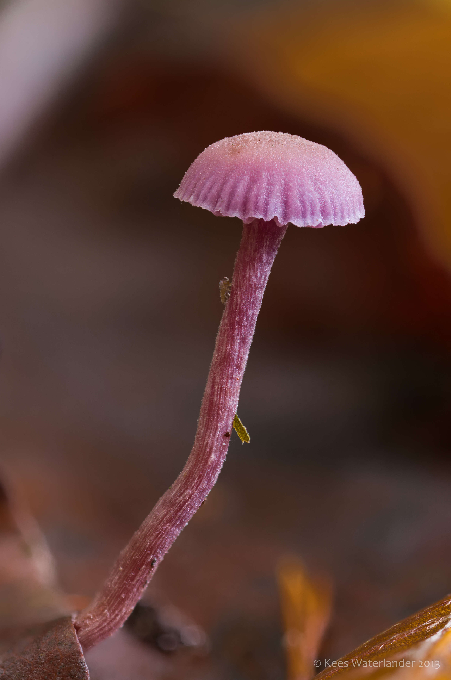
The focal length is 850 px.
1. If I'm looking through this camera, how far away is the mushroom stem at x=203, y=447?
8.0 centimeters
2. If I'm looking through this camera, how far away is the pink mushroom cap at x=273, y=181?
6.9 centimeters
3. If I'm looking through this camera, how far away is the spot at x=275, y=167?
7.0 centimeters
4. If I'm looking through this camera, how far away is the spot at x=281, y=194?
6.9 centimeters
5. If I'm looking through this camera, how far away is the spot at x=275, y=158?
7.0 centimeters
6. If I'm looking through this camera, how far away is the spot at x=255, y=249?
7.7 centimeters
